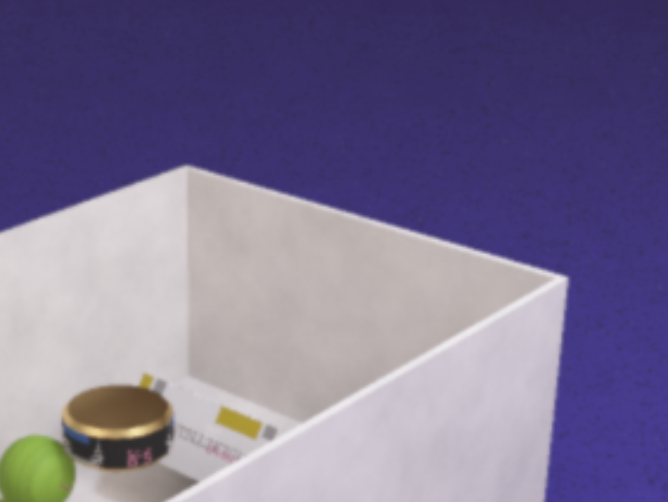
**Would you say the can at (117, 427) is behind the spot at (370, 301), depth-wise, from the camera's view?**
No.

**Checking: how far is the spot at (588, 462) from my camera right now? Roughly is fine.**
135cm.

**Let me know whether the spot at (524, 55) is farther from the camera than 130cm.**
Yes.

